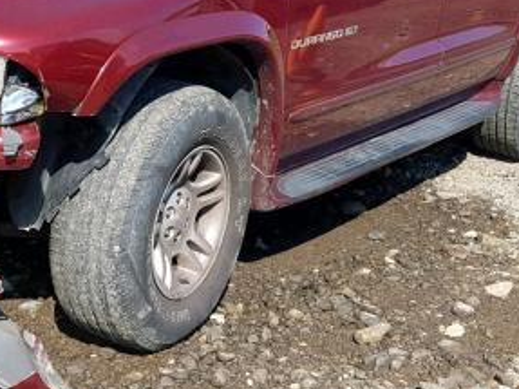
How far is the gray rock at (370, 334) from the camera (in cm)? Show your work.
Opposite edges: (354, 340), (391, 327)
True size ≈ 13.4 cm
Size in the image = √((391 - 354)² + (340 - 327)²) = 39 px
Focal length ≈ 1170 px
Distance from the camera = focal length × true size / size in the image = 1170 × 13.4 / 39 = 402.0 cm
